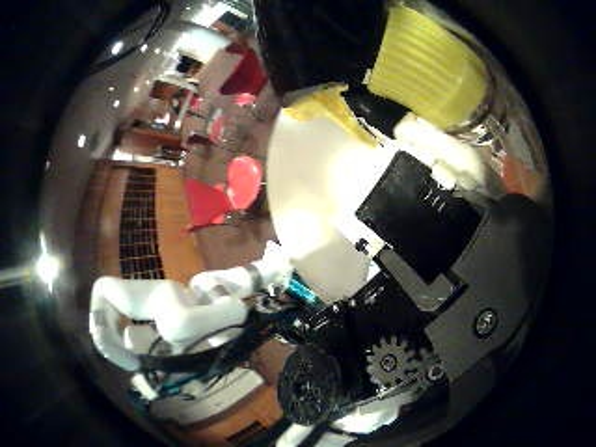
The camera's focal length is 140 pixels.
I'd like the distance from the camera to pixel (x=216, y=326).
8.8 in from the camera.

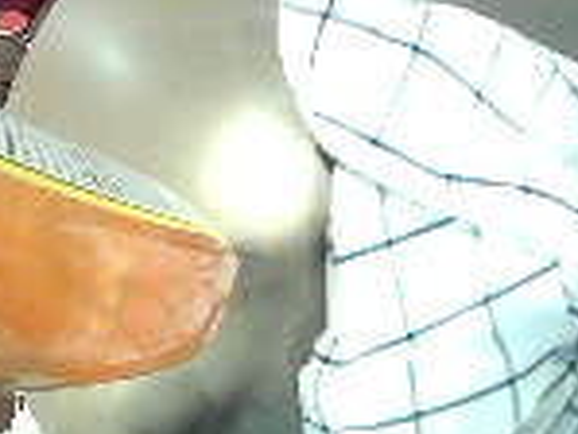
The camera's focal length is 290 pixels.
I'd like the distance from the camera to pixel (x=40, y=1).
27.2 in from the camera.

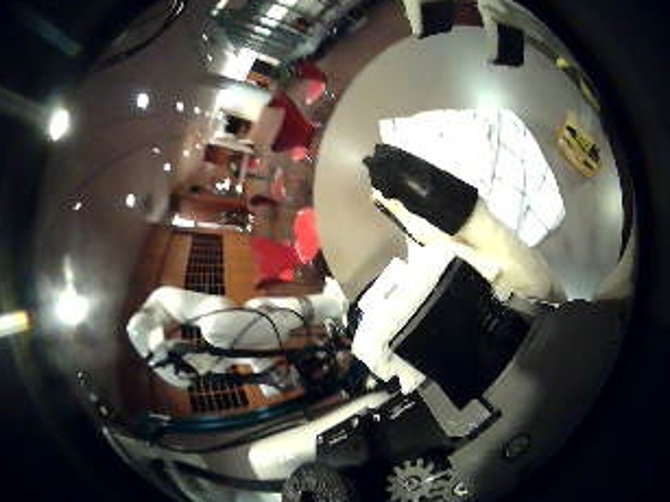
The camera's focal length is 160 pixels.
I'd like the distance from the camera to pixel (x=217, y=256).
131.0 in from the camera.

